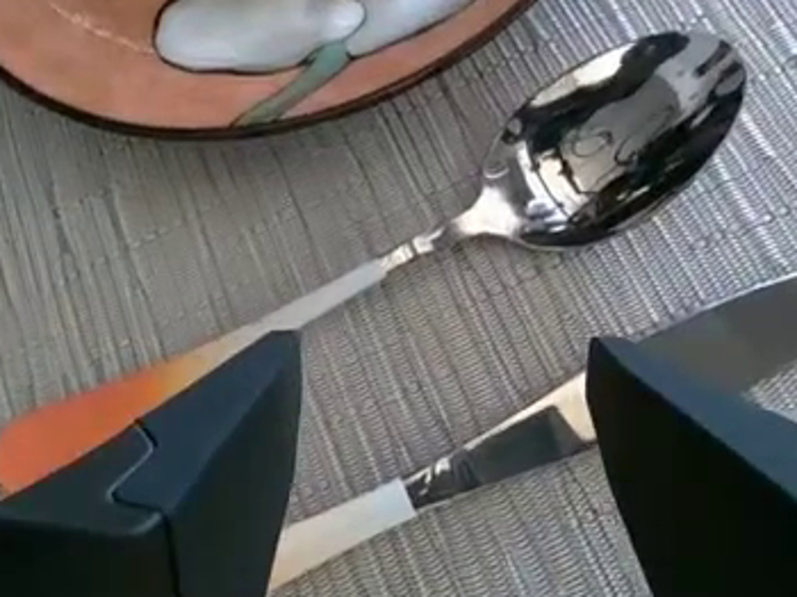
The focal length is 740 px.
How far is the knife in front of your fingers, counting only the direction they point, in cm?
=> 5.8 centimetres ahead.
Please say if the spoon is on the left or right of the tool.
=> For the spoon, it's right.
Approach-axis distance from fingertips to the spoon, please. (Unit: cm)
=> 8.5 centimetres or so.
